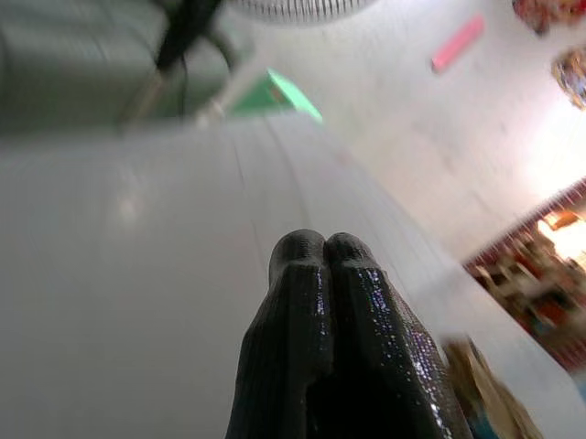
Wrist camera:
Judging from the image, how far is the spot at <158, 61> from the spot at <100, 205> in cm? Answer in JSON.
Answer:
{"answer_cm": 55.8}
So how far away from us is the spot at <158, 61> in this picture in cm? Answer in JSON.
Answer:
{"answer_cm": 65.0}
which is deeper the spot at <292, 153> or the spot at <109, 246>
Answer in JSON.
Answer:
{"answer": "spot at <292, 153>"}
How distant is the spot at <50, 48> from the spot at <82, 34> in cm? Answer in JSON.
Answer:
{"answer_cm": 11.0}
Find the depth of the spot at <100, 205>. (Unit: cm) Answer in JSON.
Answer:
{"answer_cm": 18.3}
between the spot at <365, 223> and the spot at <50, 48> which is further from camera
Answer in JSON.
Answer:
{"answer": "spot at <50, 48>"}
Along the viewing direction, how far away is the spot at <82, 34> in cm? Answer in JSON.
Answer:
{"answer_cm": 93.7}
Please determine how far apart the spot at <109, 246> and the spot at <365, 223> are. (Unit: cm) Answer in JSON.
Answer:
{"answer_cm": 34.3}
